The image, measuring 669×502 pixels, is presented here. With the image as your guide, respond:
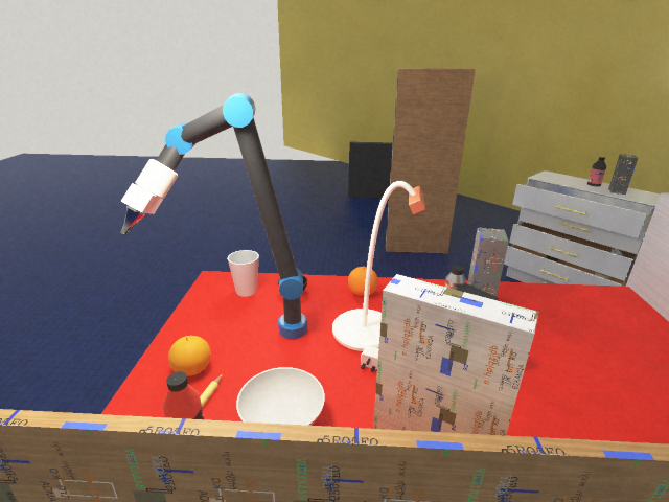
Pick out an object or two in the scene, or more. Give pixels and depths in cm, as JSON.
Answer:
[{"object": "box", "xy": [448, 359], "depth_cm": 56.9}, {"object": "bowl", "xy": [281, 397], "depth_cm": 79.7}, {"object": "plug", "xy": [369, 358], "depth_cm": 86.8}]

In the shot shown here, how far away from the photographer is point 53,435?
1.423 feet

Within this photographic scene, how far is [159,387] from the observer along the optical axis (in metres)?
0.826

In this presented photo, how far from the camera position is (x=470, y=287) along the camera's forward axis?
1.050 metres

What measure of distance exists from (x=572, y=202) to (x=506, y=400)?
75.09 inches

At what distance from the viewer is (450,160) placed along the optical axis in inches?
105.01

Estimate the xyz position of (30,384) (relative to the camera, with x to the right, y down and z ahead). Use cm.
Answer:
(-132.5, 58.2, 178.4)

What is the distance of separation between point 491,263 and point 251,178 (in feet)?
2.073

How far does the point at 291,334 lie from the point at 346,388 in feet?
0.647

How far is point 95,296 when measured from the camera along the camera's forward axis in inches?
95.05

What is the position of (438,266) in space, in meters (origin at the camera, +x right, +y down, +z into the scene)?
(0.712, 0.104, 2.797)

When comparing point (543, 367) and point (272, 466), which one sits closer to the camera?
point (272, 466)

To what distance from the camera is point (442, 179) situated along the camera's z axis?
2.725 metres

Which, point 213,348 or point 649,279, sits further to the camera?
point 649,279

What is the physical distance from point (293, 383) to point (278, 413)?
0.064 m

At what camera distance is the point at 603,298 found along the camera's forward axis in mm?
1141

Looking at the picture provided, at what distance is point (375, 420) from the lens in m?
0.691

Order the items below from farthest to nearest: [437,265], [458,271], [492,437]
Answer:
1. [437,265]
2. [458,271]
3. [492,437]
